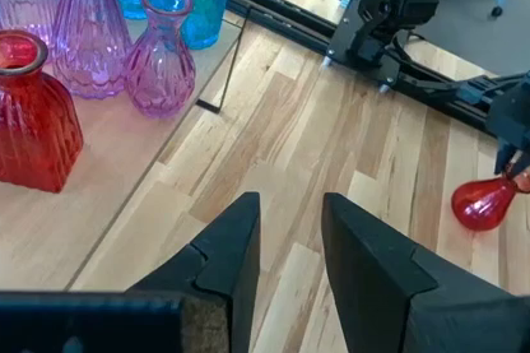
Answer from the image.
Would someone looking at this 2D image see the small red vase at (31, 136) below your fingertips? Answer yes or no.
no
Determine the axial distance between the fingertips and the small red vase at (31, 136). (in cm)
14.5 centimeters
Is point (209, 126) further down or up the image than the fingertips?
up
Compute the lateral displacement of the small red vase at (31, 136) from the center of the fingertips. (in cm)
left by 15.3 centimeters
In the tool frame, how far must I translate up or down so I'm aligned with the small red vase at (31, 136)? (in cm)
down by 3.0 centimeters
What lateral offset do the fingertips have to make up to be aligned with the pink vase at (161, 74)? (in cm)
left by 8.7 centimeters
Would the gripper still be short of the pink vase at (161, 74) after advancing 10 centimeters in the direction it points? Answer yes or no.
yes
